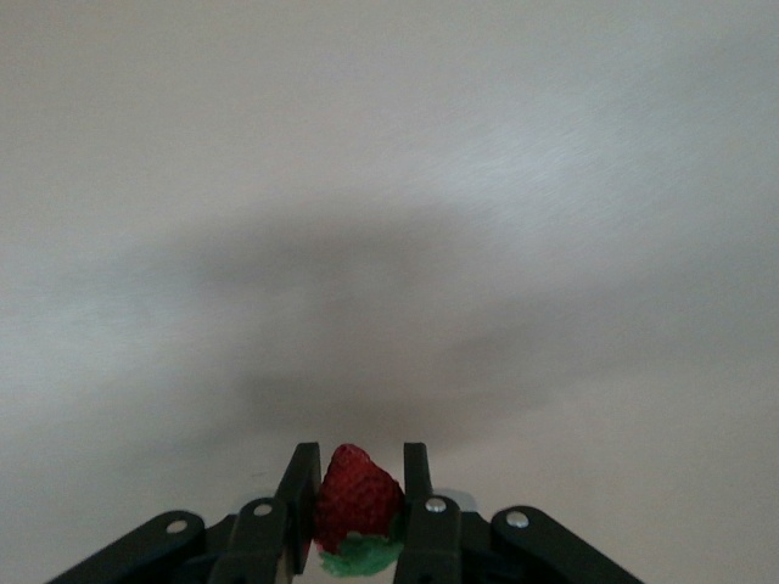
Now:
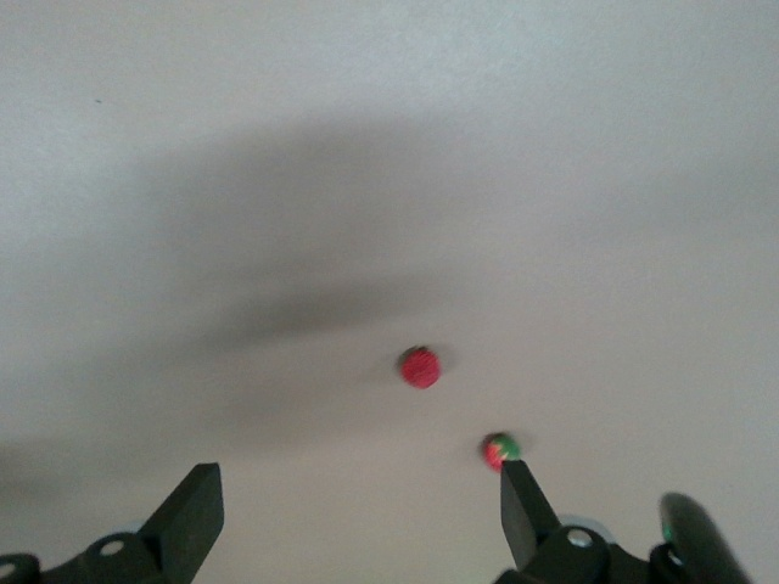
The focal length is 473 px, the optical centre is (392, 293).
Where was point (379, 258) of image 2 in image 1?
out of view
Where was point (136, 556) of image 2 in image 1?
on the gripper
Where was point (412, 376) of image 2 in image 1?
out of view
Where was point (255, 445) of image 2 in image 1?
out of view
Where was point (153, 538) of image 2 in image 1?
on the gripper
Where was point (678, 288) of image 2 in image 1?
out of view
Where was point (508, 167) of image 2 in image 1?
out of view
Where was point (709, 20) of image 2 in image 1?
out of view
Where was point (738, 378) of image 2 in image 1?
out of view
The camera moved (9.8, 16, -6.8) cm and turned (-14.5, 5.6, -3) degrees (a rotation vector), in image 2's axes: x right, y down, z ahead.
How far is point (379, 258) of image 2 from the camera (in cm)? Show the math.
In image 1: out of view, so can't triangulate
Depth ≈ 36.4 cm
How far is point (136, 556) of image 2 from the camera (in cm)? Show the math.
In image 1: it moves with the camera, so can't triangulate
Depth ≈ 10.0 cm
